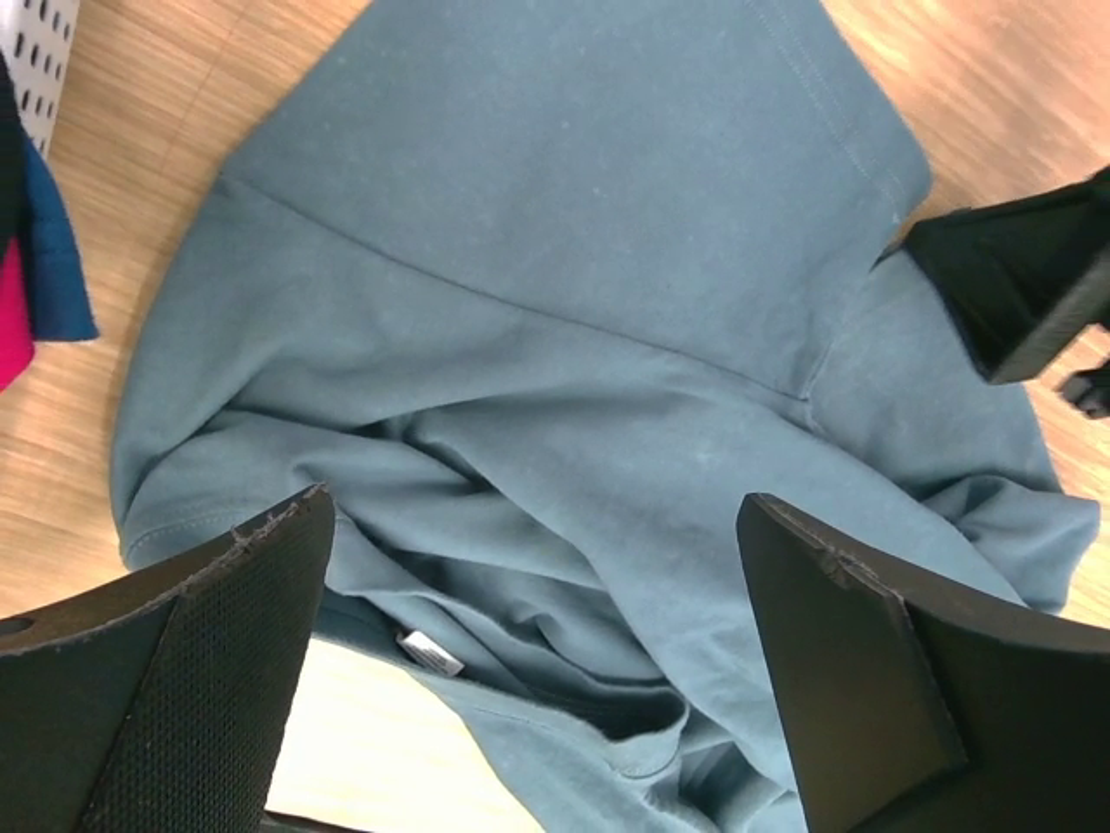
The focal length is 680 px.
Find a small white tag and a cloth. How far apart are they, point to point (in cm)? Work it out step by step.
Small white tag: at (418, 646), depth ≈ 26.2 cm
Cloth: at (533, 285), depth ≈ 25.8 cm
Offset in the image plane ≈ 14.5 cm
Depth offset = 26.2 - 25.8 = 0.4 cm
Straight-line distance = √(offset in the image plane² + depth offset²) = √(14.5² + 0.4²) = 14.5 cm
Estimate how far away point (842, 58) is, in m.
0.258
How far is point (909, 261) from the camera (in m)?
0.287
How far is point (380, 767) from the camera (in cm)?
30.0
